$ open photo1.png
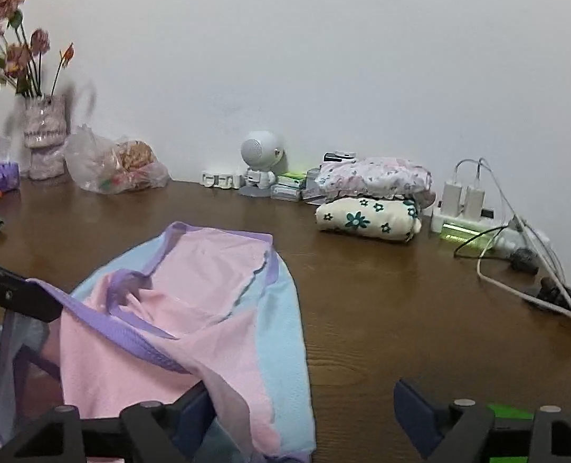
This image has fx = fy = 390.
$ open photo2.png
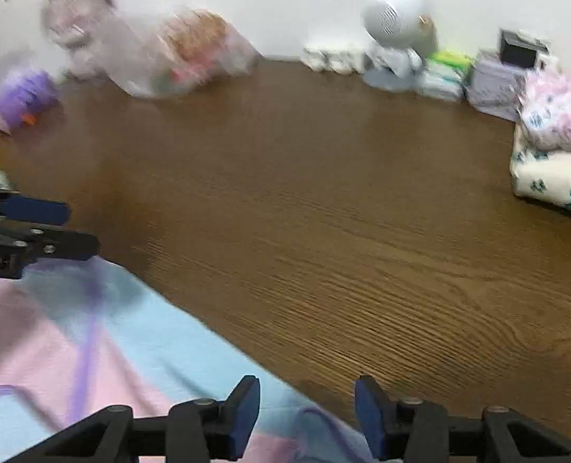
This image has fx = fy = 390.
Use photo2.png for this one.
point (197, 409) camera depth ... 9 centimeters
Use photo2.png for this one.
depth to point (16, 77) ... 63 centimeters
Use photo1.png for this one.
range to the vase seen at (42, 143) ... 93 centimeters
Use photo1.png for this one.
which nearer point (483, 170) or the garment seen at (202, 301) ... the garment seen at (202, 301)
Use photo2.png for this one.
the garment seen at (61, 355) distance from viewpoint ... 23 centimeters
